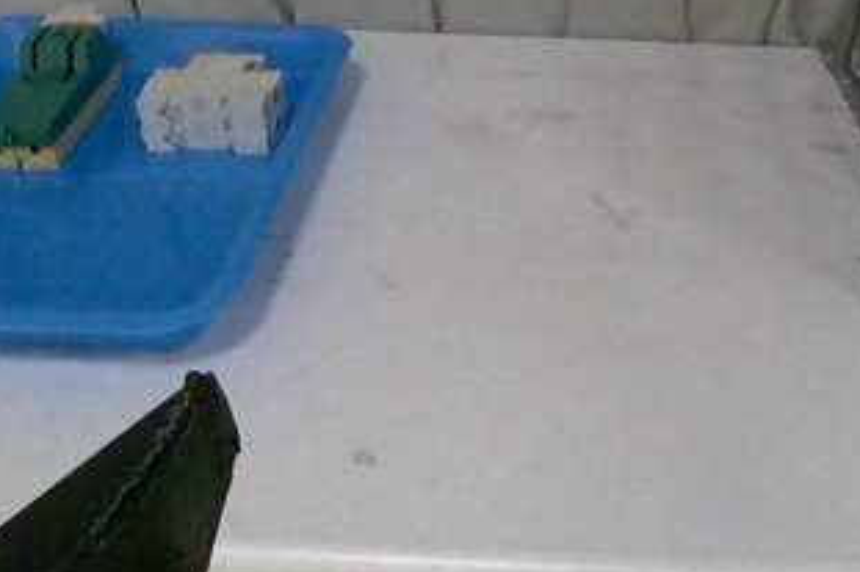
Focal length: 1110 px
Input: Tell me how wide the white blocky component seen at <211, 106> is.
Output: About 8.6 centimetres
Input: Report the depth value at the white blocky component seen at <211, 106>.
Output: About 65.2 centimetres
Input: Distance from the white blocky component seen at <211, 106> to the green-and-cream component seen at <48, 95>?
Output: About 10.5 centimetres
